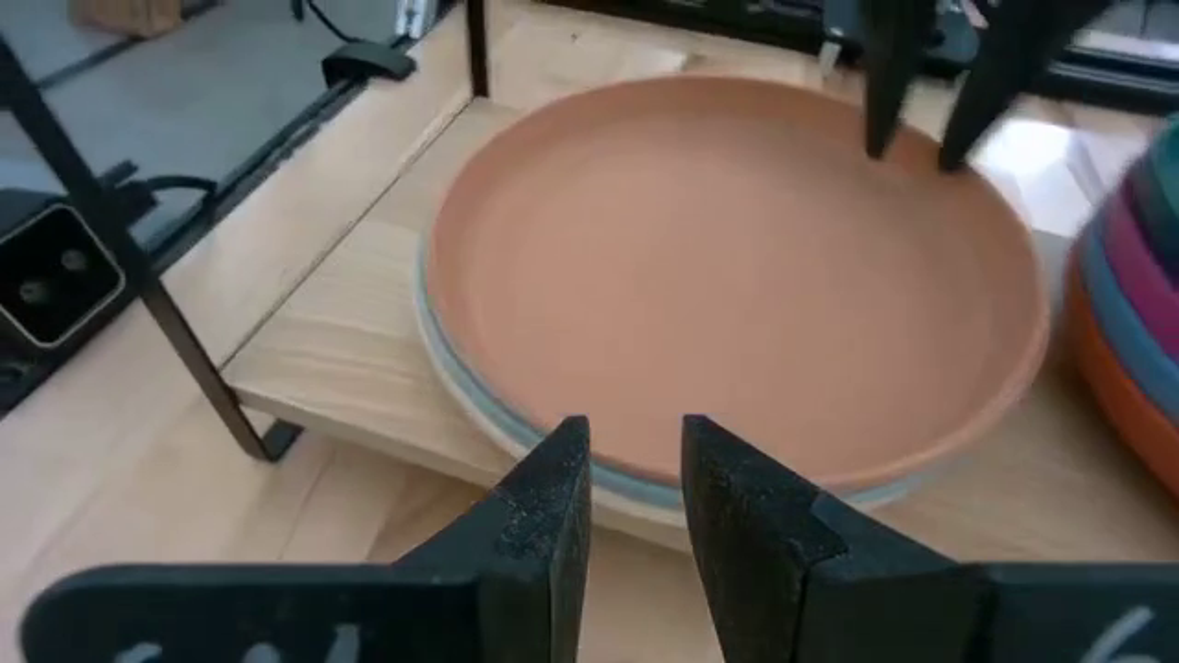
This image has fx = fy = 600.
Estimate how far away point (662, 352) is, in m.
0.19
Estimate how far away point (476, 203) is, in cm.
20.8
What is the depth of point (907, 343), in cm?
18.5
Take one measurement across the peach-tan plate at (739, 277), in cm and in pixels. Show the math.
Real size ≈ 18.1 cm
Edges: (428, 266), (1040, 294)
Size in pixels = √((1040 - 428)² + (294 - 266)²) = 613 px
